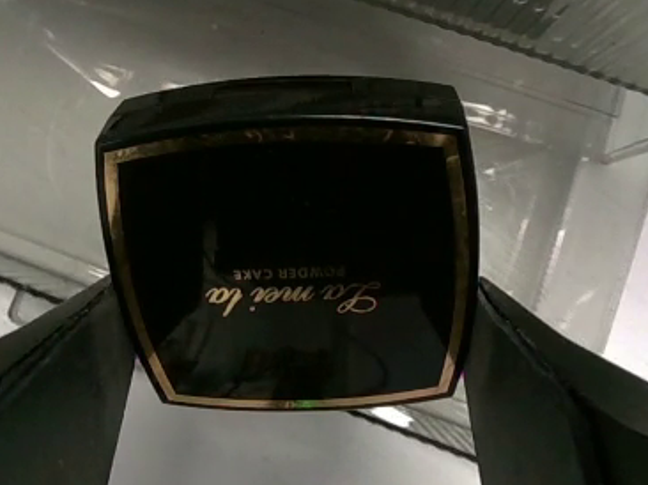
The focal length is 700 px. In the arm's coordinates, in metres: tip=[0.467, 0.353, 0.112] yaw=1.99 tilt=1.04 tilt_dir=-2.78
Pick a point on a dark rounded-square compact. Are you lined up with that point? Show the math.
Dark rounded-square compact: at (285, 248)
Going straight down, the gripper lands at: (300, 292)
Gap right in the picture ≈ -0.003 m
Gap up in the picture ≈ 0.007 m
Picture right, in the arm's axes = (cos(yaw), sin(yaw)) = (cos(1.99), sin(1.99)) = (-0.407, 0.913)
Picture up, in the arm's axes = (-sin(yaw), cos(yaw)) = (-0.913, -0.407)
Move = gap right * picture right + gap up * picture up = -0.003 * (-0.407, 0.913) + 0.007 * (-0.913, -0.407) = (-0.005, -0.006) m
Goal = tip + move = (0.467, 0.353) + (-0.005, -0.006) = (0.462, 0.347) m
Length of the move = sqrt((-0.005)^2 + (-0.006)^2) = 0.008 m
Lined up (within 0.02 m)? 0.008 < 0.02, so yes
